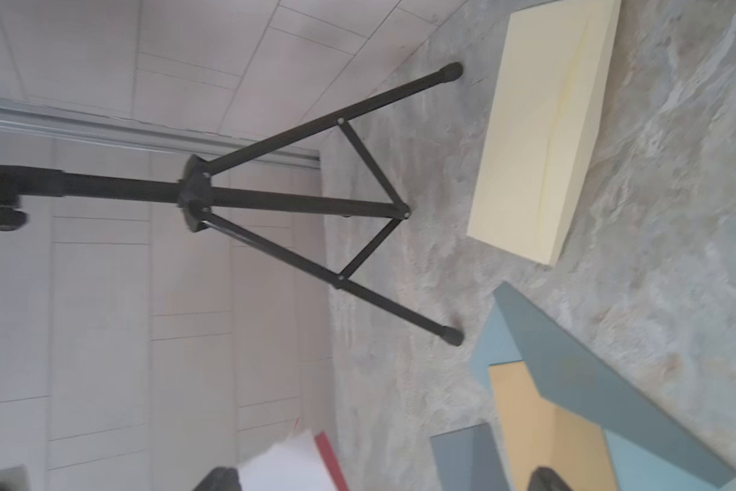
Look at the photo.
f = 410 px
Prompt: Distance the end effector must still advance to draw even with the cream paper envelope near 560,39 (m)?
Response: 0.359 m

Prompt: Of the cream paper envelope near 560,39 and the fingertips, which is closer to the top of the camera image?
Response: the cream paper envelope near 560,39

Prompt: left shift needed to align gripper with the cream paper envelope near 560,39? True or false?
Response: false

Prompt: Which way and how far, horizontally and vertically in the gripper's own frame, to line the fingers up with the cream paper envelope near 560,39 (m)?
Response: 0.166 m to the right, 0.084 m up

